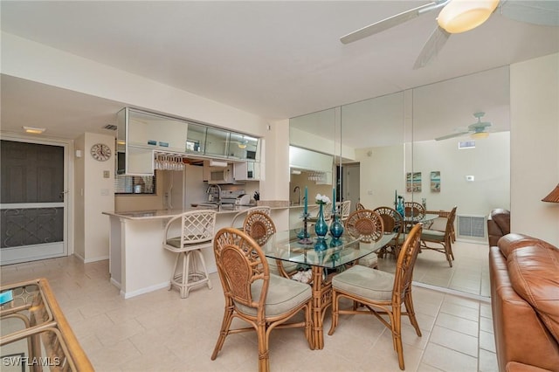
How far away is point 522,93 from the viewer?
247 centimetres

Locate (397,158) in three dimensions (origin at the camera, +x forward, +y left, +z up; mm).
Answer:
(3438, -1682, 391)

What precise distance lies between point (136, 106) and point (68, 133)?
231 centimetres

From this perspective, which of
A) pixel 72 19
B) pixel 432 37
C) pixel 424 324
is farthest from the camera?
pixel 424 324

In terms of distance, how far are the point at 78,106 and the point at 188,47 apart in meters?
1.64

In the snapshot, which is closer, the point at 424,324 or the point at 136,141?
the point at 424,324

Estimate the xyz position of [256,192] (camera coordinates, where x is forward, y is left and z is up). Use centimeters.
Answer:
(467, 45, -13)

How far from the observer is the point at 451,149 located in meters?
3.10

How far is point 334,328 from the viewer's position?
6.72ft

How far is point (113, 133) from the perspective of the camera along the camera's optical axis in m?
4.23

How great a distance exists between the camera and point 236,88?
3123 millimetres

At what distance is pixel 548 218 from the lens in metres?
2.34

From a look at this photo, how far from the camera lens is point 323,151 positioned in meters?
4.31

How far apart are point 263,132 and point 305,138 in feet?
2.58

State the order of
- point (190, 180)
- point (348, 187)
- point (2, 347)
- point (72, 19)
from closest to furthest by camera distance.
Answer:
point (2, 347) → point (72, 19) → point (348, 187) → point (190, 180)

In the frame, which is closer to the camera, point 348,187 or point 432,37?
point 432,37

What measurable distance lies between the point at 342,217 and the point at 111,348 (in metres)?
3.20

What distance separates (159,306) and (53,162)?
3.83 meters

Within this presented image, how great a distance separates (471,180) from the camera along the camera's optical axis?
9.73 ft

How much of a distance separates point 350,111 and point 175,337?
11.9ft

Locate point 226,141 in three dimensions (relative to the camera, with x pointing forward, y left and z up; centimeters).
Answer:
(394, 86, 73)

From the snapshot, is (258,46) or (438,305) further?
(438,305)

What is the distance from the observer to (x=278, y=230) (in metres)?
4.53
